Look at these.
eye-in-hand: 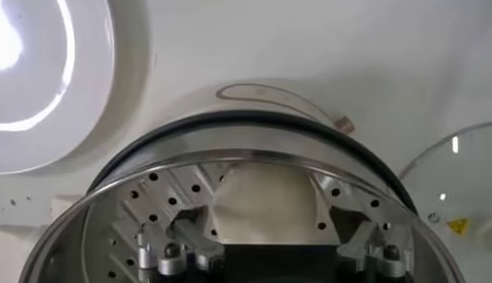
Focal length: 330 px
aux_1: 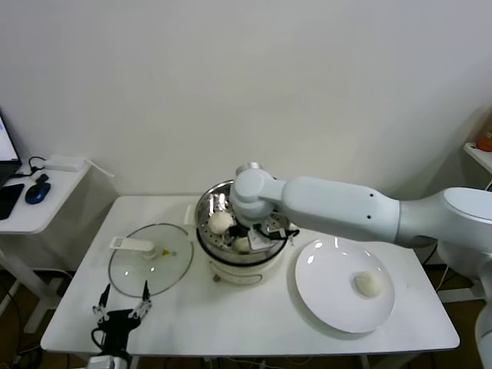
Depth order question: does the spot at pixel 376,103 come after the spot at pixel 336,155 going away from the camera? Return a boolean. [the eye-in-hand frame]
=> true
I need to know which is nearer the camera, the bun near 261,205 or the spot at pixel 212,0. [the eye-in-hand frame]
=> the bun near 261,205
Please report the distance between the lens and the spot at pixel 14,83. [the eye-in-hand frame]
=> 14.6 inches
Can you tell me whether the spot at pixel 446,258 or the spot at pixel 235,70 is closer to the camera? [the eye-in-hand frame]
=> the spot at pixel 446,258
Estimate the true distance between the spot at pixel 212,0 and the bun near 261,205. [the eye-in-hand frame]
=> 8.9 inches
